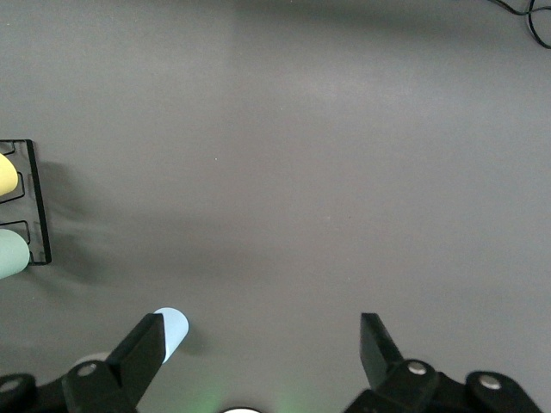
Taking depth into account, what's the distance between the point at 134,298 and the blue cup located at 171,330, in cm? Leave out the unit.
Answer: 10.4
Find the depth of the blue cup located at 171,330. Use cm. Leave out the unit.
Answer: 59.4
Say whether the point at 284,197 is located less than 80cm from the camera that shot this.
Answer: Yes.
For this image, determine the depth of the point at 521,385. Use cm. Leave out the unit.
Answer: 66.1
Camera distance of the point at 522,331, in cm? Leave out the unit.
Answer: 63.5
